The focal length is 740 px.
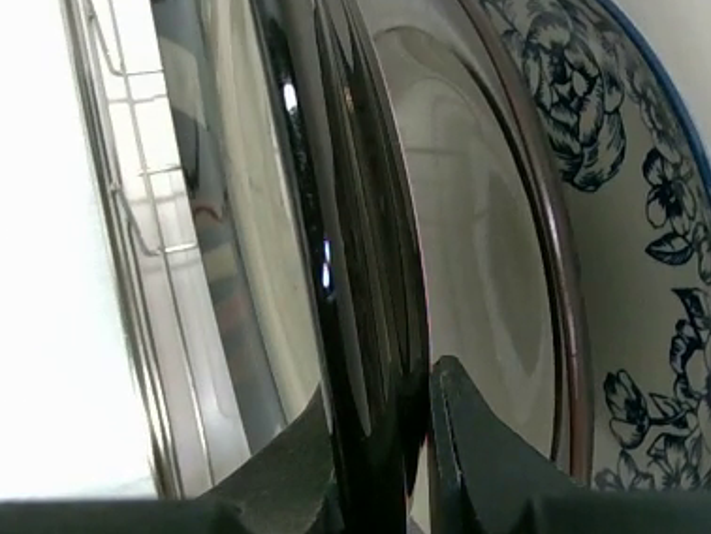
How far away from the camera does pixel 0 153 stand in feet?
1.242

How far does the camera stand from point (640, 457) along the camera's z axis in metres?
0.219

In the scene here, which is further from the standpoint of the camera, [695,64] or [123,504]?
[695,64]

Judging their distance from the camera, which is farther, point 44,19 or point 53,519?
point 44,19

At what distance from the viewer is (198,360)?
0.354 meters

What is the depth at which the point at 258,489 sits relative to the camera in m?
0.081

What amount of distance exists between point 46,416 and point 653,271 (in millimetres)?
281

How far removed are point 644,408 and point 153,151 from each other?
0.877 feet

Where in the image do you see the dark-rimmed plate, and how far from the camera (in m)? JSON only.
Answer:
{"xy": [305, 177], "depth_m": 0.087}

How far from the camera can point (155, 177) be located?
1.224 feet

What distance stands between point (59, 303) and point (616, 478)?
26.7cm

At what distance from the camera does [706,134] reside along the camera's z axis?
0.463 metres

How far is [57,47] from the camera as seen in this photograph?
1.303 feet

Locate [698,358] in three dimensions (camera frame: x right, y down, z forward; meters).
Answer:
(0.089, 0.024, 0.186)

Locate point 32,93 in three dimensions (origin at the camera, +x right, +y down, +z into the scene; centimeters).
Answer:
(-16.4, -8.9, 38.9)

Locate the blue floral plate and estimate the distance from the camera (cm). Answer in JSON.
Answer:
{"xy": [644, 234], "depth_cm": 19.9}

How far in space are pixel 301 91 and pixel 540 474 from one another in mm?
52

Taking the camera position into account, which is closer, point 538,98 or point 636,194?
point 636,194

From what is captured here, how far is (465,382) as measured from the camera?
0.123m
